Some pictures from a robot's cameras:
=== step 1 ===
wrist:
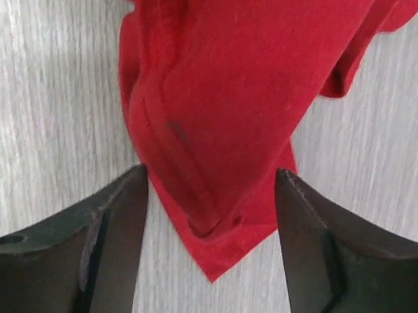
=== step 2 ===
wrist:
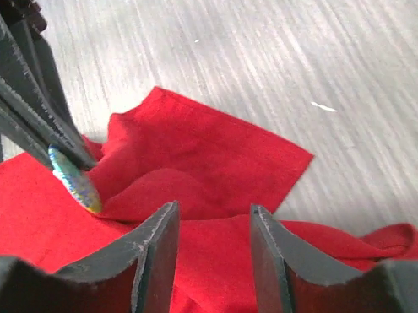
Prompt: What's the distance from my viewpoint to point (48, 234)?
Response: In this image, the depth of point (48, 234) is roughly 36.8 cm.

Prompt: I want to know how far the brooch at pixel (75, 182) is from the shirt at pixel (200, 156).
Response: Straight-line distance, the brooch at pixel (75, 182) to the shirt at pixel (200, 156): 17.7 cm.

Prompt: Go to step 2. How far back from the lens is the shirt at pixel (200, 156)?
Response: The shirt at pixel (200, 156) has a depth from the camera of 33.0 cm.

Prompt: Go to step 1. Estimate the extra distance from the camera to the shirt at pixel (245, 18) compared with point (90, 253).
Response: The shirt at pixel (245, 18) sits deeper in the scene than point (90, 253), by 4.2 cm.

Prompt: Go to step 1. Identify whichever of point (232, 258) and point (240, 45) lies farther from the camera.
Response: Between point (232, 258) and point (240, 45), the greater distance from the camera belongs to point (232, 258).

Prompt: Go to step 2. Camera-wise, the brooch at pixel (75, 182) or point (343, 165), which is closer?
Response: When the brooch at pixel (75, 182) and point (343, 165) are compared by distance to the camera, the closer is the brooch at pixel (75, 182).

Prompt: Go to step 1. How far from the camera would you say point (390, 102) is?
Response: Point (390, 102) is at a depth of 22.5 cm.

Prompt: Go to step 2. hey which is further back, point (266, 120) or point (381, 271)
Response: Of the two, point (266, 120) and point (381, 271), the farther is point (266, 120).

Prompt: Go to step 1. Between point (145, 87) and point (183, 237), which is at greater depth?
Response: Given point (145, 87) and point (183, 237), the farther one from the lens is point (183, 237).

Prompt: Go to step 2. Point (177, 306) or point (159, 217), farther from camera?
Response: From the camera's viewpoint, the farther of point (177, 306) and point (159, 217) is point (177, 306).

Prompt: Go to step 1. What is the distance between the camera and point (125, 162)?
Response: Looking through the camera, point (125, 162) is about 19.2 cm away.

